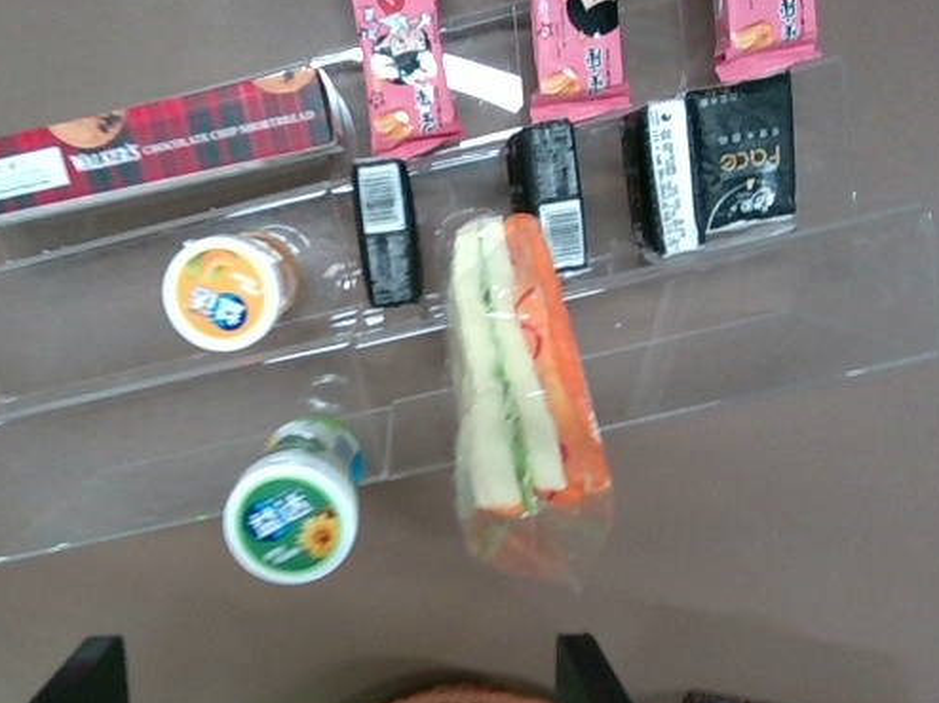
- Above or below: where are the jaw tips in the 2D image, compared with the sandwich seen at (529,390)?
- below
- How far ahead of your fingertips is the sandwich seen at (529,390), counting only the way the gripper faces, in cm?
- 15.0 cm
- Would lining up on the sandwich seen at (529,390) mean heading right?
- yep
